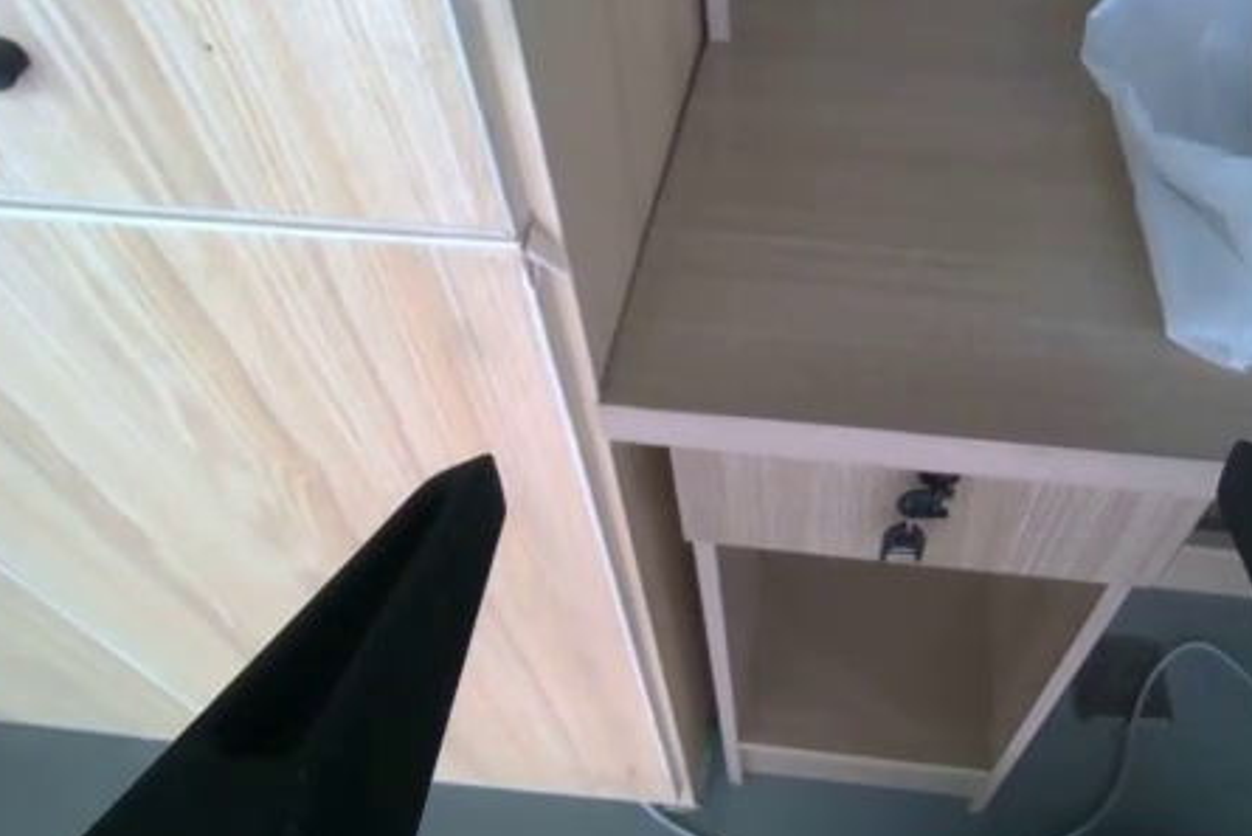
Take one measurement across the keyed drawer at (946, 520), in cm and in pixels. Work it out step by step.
Actual size ~ 27.4 cm
Opposite edges: (678, 496), (1182, 542)
Apparent size = sqrt((1182 - 678)**2 + (542 - 496)**2) = 506 px
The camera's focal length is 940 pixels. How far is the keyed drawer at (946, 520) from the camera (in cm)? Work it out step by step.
Depth = focal length * actual size / apparent size = 940 * 27.4 / 506 = 50.9 cm
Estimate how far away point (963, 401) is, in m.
0.441
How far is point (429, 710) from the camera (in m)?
0.107
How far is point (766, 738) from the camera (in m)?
0.934
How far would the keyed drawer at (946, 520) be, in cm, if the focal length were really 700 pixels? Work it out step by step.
Depth = focal length * actual size / apparent size = 700 * 27.4 / 506 = 37.9 cm
